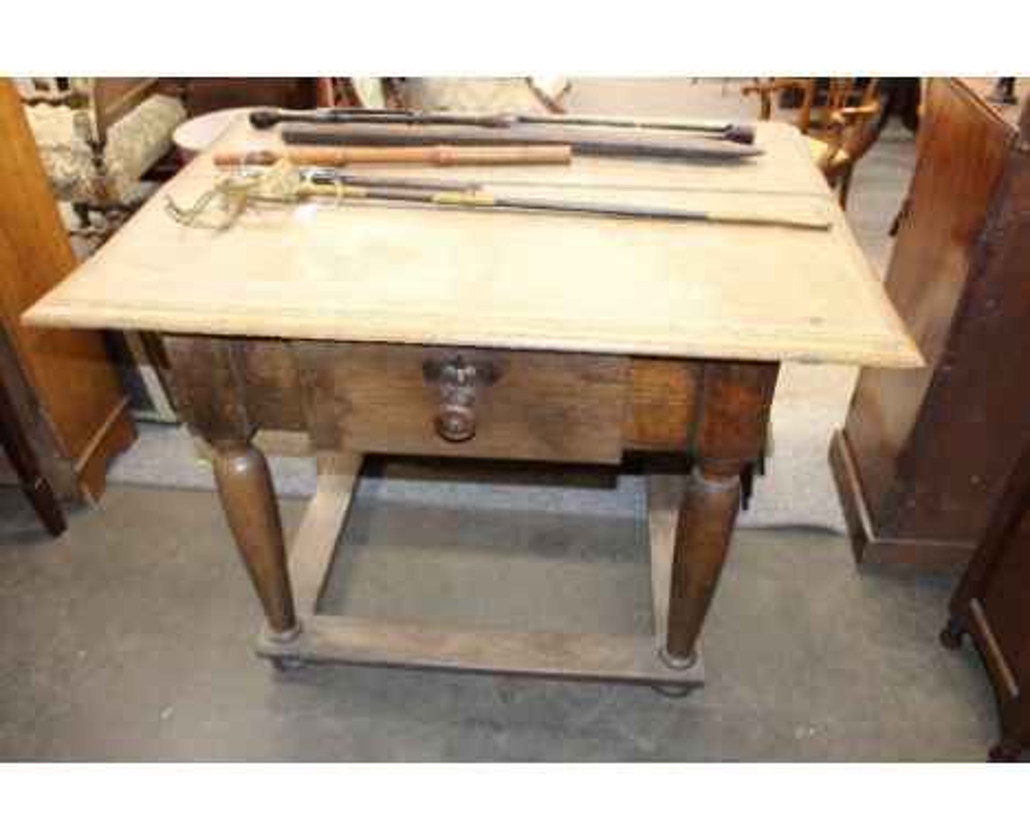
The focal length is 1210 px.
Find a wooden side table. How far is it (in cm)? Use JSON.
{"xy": [491, 366], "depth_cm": 148.0}
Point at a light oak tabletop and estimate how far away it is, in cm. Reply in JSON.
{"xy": [513, 269], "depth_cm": 149.4}
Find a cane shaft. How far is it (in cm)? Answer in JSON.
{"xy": [408, 155], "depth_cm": 172.1}
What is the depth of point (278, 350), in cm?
150.3
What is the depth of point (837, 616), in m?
2.081
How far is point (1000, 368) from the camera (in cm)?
186.9
